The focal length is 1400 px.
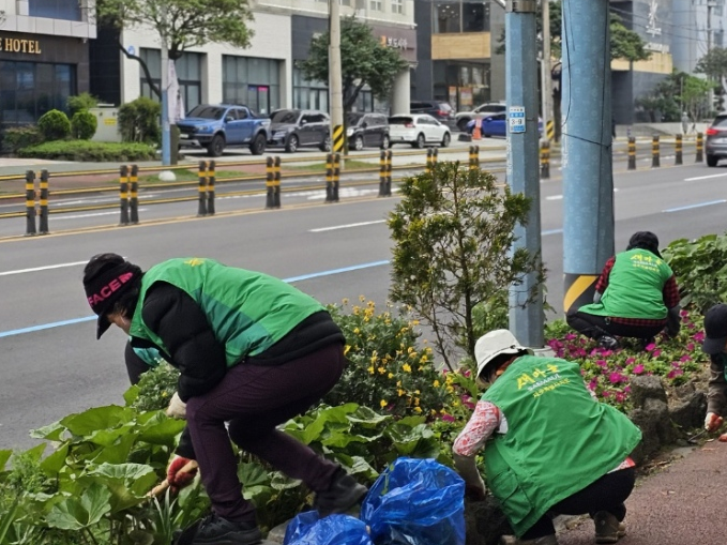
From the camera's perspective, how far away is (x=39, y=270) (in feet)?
55.4

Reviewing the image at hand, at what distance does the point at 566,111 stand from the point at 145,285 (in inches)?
233

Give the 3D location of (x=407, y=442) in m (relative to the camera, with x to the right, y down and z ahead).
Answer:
(0.19, 0.71, 5.94)

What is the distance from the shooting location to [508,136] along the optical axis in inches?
345

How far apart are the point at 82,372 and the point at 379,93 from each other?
50.0 meters

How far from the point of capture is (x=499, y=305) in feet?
28.8

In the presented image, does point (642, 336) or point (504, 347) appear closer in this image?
point (504, 347)

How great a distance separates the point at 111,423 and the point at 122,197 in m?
17.7

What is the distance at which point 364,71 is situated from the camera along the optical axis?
5787 cm

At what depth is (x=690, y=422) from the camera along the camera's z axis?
822 centimetres

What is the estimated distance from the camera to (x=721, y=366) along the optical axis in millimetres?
8078

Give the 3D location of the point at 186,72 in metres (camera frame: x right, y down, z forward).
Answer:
(-6.74, -7.64, 53.46)

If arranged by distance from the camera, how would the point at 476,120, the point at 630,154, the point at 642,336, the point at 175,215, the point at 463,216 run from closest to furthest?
the point at 463,216 → the point at 642,336 → the point at 175,215 → the point at 630,154 → the point at 476,120

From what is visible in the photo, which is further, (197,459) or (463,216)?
(463,216)

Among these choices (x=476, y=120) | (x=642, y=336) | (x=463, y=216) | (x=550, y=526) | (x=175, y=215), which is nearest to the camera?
(x=550, y=526)

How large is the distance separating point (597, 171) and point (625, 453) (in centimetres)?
421

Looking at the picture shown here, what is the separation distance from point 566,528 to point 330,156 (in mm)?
23697

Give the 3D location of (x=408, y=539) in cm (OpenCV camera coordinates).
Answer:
(16, 94, 501)

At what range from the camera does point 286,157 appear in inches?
1797

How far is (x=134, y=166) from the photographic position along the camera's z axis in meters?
23.6

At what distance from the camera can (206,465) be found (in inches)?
189

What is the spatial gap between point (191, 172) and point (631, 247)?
28.0 meters

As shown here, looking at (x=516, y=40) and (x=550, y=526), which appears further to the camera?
(x=516, y=40)
